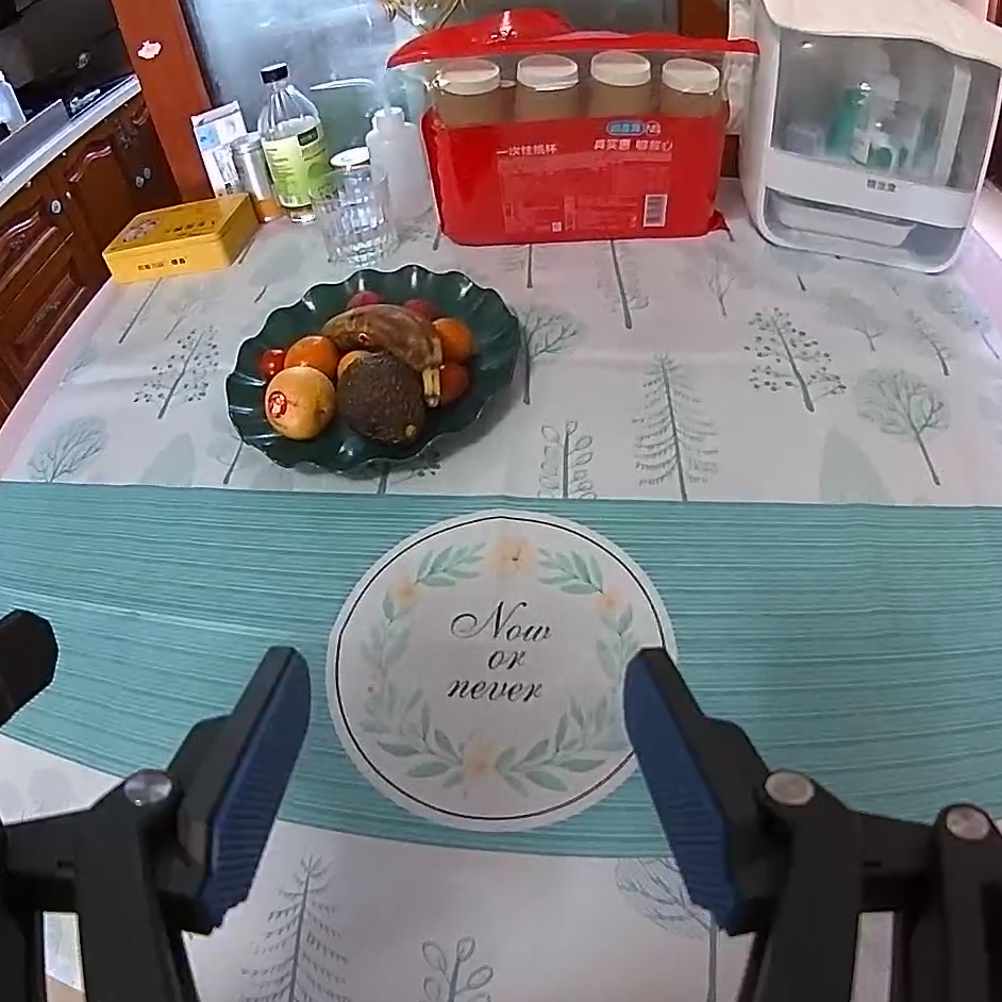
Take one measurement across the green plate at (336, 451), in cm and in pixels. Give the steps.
Actual size ≈ 24.4 cm
Edge pixels: (230, 419), (515, 317)
Apparent size = √((515 - 230)² + (419 - 317)²) = 303 px
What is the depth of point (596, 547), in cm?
40.6
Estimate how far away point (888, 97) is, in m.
0.436
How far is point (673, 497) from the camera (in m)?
0.423
